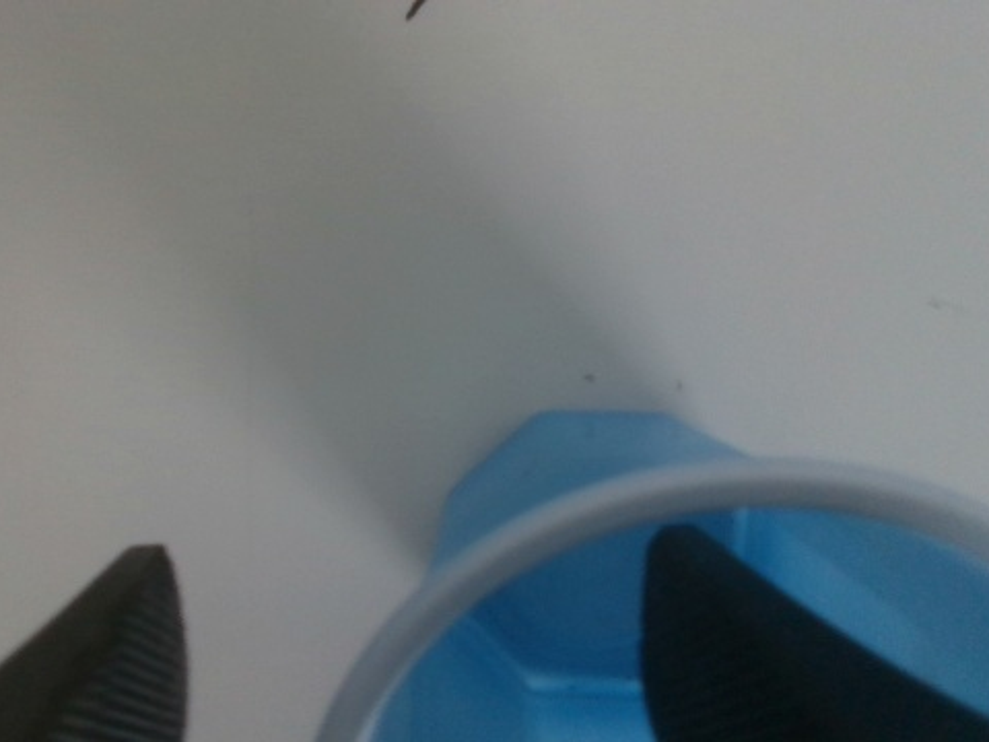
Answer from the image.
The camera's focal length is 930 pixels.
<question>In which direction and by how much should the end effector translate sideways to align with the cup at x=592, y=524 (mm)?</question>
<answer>From here, 29 mm right.</answer>
